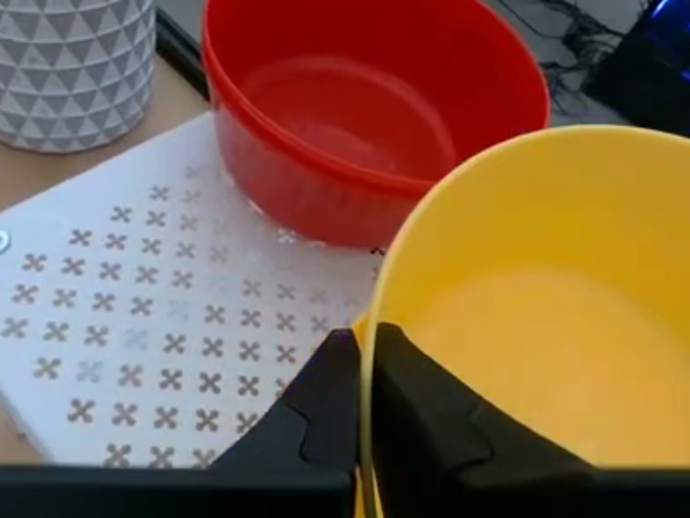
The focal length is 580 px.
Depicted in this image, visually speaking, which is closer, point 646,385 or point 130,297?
point 646,385

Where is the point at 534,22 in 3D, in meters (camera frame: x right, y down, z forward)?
(0.746, -0.940, 2.323)

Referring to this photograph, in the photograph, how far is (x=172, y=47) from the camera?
41.9 centimetres

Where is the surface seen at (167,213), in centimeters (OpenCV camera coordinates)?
(-6.1, -1.6, 19.4)

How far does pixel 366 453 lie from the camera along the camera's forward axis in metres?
0.09

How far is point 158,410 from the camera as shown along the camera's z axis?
15.7cm

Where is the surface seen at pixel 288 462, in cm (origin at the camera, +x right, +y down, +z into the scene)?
(-0.6, 2.1, 5.8)

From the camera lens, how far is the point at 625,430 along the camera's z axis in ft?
0.47

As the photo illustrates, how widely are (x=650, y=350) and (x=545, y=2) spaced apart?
2.64 meters

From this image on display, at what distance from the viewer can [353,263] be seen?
20.4 centimetres

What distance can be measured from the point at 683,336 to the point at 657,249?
0.96 inches

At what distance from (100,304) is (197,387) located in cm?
3.9

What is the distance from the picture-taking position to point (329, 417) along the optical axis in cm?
7.0

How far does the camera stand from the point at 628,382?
14.6 centimetres

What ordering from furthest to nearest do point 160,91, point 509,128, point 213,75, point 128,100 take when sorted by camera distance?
point 160,91 > point 128,100 > point 509,128 > point 213,75

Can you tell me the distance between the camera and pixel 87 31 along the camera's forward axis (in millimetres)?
292

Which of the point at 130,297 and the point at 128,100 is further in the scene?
the point at 128,100

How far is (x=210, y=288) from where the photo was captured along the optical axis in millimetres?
183

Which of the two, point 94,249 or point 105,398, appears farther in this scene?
point 94,249

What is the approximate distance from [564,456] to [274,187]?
0.437 feet

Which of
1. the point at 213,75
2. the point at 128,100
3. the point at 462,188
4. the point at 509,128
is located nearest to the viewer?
the point at 462,188

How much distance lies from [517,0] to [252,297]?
2.55m

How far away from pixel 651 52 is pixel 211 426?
89.18 inches
